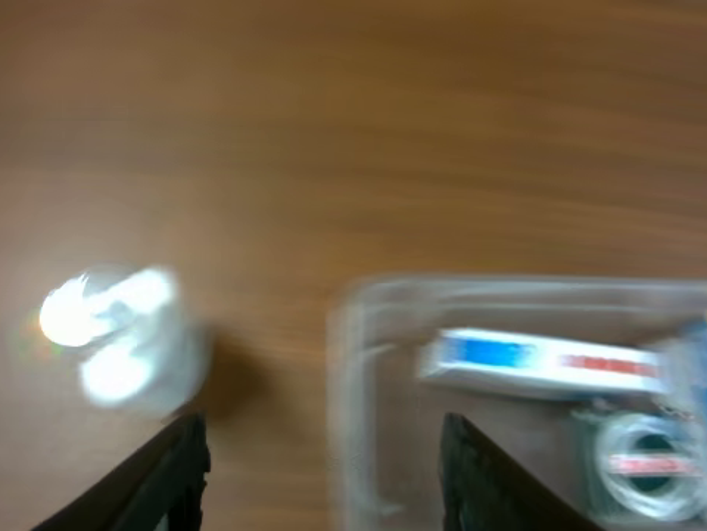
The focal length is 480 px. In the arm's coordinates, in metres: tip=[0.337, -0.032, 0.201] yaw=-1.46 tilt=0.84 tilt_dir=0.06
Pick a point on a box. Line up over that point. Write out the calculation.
Box: at (539, 359)
Spot straight below the gripper: (302, 452)
Offset right in the image ≈ 0.130 m
Offset up in the image ≈ 0.049 m
Image right, in the arm's axes = (cos(yaw), sin(yaw)) = (cos(-1.46), sin(-1.46)) = (0.111, -0.994)
Image up, in the arm's axes = (-sin(yaw), cos(yaw)) = (0.994, 0.111)
Move = offset right · image right + offset up · image up = 0.130 · (0.111, -0.994) + 0.049 · (0.994, 0.111) = (0.063, -0.124) m
Target = tip + move = (0.337, -0.032) + (0.063, -0.124) = (0.400, -0.156) m
Length of the move = √(0.063² + (-0.124)²) = 0.139 m
Lined up to begin with (within 0.02 m)? 0.139 ≥ 0.02, so no
